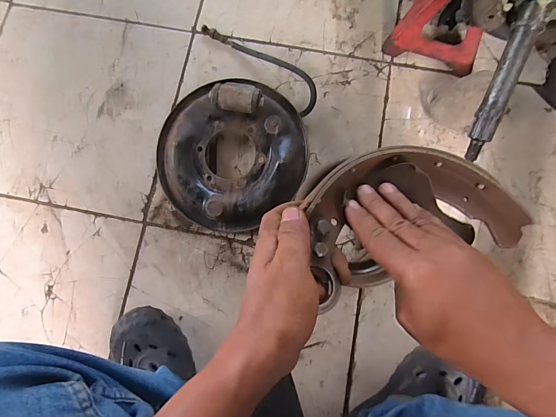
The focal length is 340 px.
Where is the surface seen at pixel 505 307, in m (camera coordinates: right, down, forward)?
(0.139, 0.061, 0.222)

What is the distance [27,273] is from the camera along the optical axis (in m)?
0.594

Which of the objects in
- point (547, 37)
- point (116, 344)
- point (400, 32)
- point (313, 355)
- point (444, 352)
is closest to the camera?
point (444, 352)

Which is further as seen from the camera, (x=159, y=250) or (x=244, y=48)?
(x=244, y=48)

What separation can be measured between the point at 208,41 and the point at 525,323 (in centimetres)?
68.3

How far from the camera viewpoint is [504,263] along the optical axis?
63.8 cm

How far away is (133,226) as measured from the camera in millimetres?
619

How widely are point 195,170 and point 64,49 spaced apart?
374mm

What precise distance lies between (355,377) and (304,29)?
25.96 inches

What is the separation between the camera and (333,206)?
299mm

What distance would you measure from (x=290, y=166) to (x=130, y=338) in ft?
1.255

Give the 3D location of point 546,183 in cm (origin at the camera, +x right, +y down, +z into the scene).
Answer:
(48.5, -4.6, 66.0)

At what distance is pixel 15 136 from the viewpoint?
636mm

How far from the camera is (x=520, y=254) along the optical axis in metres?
0.640

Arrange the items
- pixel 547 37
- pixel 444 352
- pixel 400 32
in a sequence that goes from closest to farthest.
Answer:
1. pixel 444 352
2. pixel 547 37
3. pixel 400 32

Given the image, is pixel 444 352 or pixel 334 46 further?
pixel 334 46

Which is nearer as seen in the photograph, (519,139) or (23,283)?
(23,283)

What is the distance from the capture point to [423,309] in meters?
0.232

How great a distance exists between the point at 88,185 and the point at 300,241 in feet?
1.762

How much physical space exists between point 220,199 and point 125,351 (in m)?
0.287

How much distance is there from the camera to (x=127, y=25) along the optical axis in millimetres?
680

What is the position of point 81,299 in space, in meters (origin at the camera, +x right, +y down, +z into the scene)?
(-0.355, 0.164, 0.599)

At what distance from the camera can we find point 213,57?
0.681 meters
